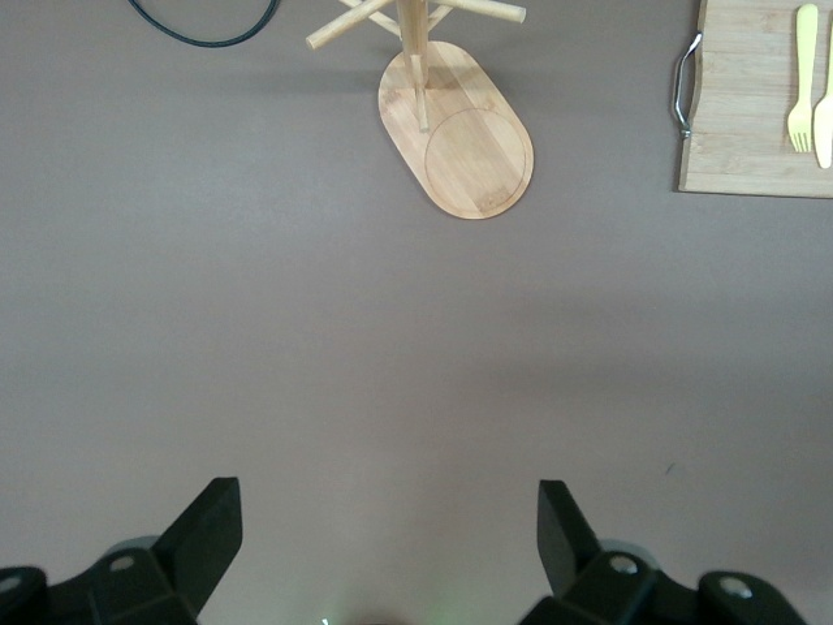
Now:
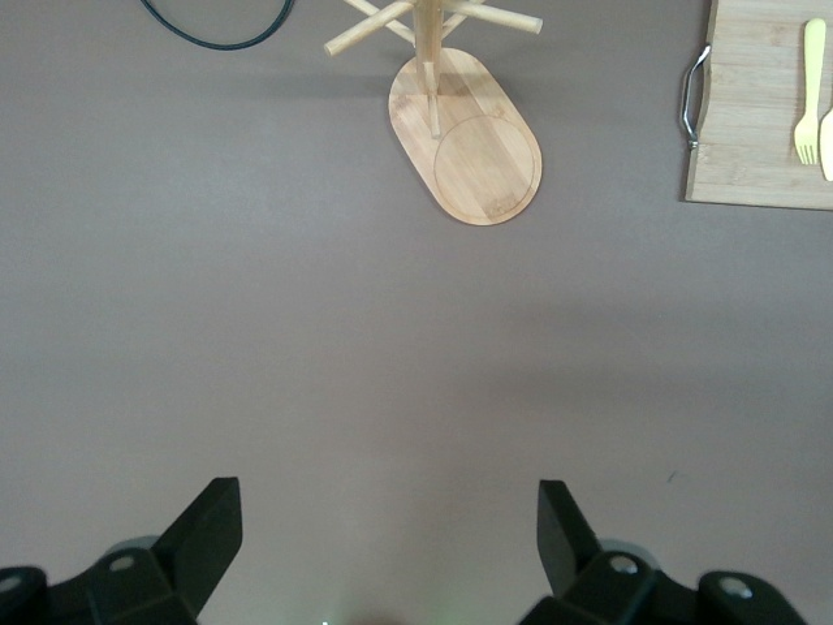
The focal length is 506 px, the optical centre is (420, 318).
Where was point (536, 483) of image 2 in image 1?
[536, 482]
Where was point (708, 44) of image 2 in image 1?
[699, 33]
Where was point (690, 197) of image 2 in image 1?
[683, 187]
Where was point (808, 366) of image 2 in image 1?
[806, 356]
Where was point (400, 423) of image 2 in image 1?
[395, 420]
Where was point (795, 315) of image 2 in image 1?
[792, 305]
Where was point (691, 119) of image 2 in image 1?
[683, 108]
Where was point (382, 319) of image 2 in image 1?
[375, 315]
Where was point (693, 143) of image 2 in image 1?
[685, 133]
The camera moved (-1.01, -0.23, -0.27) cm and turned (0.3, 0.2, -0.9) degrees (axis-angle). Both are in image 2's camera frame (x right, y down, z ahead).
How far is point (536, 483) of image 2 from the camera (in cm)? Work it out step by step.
Match in image 1: (536, 482)
Lens distortion: small
Without the rotation = (536, 482) rotated by (-0.3, -0.2, 0.9) degrees = (532, 487)
Shift in x = 532 - 536 = -4 px, too small to triangulate
Estimated depth ~ 67.4 cm
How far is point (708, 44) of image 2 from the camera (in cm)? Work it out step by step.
Match in image 1: (699, 33)
Lens distortion: small
Without the rotation = (699, 33) rotated by (-0.3, -0.2, 0.9) degrees = (700, 41)
Shift in x = 700 - 708 = -8 px, too small to triangulate
Estimated depth ~ 57.6 cm
